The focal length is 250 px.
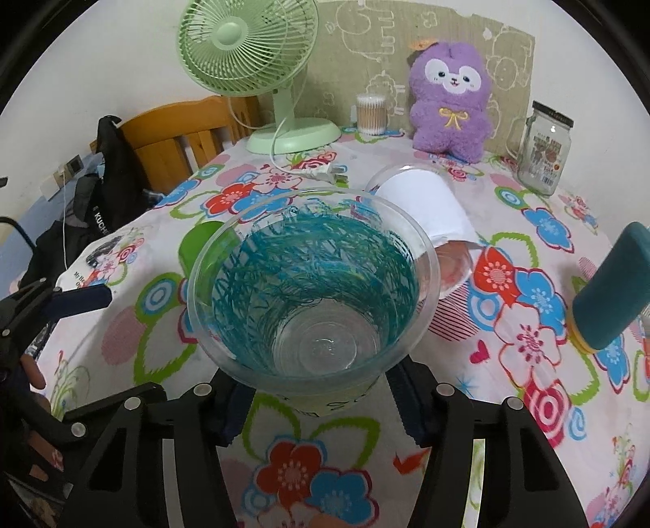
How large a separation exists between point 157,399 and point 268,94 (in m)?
0.582

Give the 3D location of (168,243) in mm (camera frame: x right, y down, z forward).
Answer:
(-170, -38, 235)

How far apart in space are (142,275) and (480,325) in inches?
11.83

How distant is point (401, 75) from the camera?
327 mm

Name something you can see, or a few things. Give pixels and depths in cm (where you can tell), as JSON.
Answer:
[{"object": "teal bottle", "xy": [609, 292]}, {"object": "green cup", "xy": [199, 247]}, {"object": "white cup", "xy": [427, 211], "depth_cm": 13.1}, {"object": "clear cup", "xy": [313, 284]}]

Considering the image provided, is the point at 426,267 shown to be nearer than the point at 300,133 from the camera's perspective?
Yes

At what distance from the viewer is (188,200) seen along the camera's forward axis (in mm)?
293

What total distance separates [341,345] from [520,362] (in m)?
0.126

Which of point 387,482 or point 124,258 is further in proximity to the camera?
point 124,258

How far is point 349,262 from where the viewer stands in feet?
0.373

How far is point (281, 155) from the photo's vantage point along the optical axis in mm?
355

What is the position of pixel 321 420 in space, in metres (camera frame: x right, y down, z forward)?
(-0.001, 0.078, 0.121)

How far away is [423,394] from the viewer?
7.3cm

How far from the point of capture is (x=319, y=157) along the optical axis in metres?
0.335

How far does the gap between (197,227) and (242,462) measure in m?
0.154

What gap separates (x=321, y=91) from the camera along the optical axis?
1.318 feet

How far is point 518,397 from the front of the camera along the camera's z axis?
109mm

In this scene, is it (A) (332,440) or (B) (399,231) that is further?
(A) (332,440)
